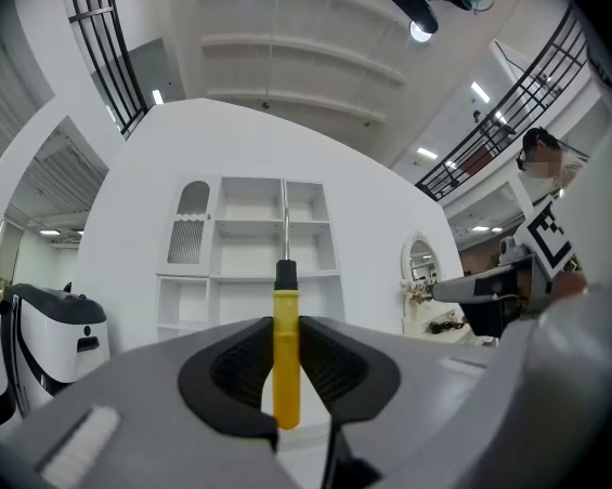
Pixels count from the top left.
Tell me the distance from the viewpoint to the spot at x=193, y=121. -> That's 1.31m.
Between the spot at x=366, y=113 and the spot at x=346, y=162, which is nearer the lens? -> It's the spot at x=346, y=162.
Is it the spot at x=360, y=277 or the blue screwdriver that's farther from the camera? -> No blue screwdriver in view, so I can't say.
Point to the yellow-handled screwdriver. -> x=286, y=353
